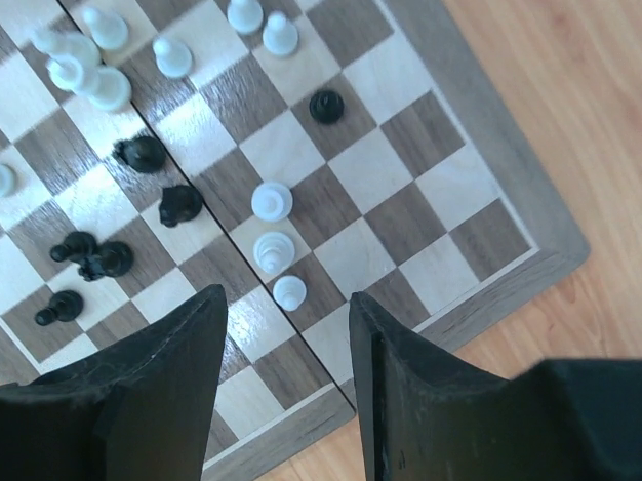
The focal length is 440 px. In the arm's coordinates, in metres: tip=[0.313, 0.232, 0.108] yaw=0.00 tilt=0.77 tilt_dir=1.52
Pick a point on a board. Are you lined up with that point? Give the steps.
Board: pixel (430, 225)
Going straight down, the gripper lands at: (286, 267)
Offset right in the image ≈ 0.069 m
Offset up in the image ≈ 0.019 m
Image right, in the arm's axes = (cos(yaw), sin(yaw)) = (cos(0.00), sin(0.00)) = (1.000, 0.000)
Image up, in the arm's axes = (-sin(yaw), cos(yaw)) = (0.000, 1.000)
Move = offset right · image right + offset up · image up = 0.069 · (1.000, 0.000) + 0.019 · (0.000, 1.000) = (0.069, 0.019) m
New position = tip + move = (0.313, 0.232) + (0.069, 0.019) = (0.382, 0.251) m
Length of the move = √(0.069² + 0.019²) = 0.072 m
Lined up (within 0.02 m)? 0.072 ≥ 0.02, so no
